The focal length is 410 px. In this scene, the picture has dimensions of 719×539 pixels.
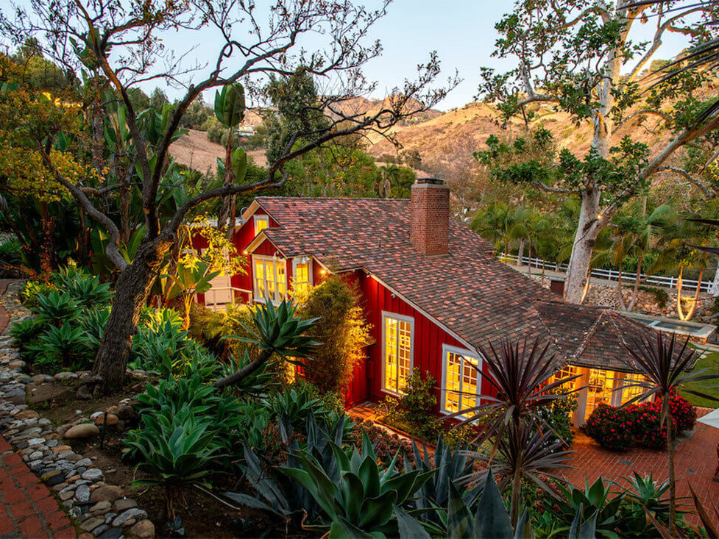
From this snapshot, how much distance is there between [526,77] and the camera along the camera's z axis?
13841 mm

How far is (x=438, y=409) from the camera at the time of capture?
36.7ft

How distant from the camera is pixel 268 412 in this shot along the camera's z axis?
5311 mm

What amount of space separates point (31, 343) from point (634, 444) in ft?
44.2

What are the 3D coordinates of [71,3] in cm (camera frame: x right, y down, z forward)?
(-423, -393, 630)

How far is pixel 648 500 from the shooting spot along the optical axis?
16.8ft

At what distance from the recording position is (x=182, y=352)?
23.8 feet

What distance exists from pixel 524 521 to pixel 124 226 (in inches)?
511

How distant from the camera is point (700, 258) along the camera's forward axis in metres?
17.3

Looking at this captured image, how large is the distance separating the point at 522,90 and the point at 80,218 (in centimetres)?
1481

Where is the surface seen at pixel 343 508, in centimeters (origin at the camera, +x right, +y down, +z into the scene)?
(-11, 174, 301)

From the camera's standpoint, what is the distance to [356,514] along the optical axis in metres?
2.95

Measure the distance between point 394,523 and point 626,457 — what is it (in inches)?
370

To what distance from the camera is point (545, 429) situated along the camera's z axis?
8.29 m

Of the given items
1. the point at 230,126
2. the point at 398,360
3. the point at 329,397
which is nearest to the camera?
the point at 329,397

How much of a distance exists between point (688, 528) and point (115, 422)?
791cm

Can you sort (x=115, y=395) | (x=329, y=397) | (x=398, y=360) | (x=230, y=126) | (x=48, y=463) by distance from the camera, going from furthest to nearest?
(x=230, y=126)
(x=398, y=360)
(x=329, y=397)
(x=115, y=395)
(x=48, y=463)

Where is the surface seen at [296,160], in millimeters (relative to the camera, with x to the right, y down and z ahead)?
(-4961, -8648, 33073)

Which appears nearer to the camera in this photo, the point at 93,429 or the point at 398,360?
the point at 93,429

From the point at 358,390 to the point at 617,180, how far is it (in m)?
10.2

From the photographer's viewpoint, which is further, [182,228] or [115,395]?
[182,228]

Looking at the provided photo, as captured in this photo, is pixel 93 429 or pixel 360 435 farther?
pixel 360 435

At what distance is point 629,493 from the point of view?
5068 mm
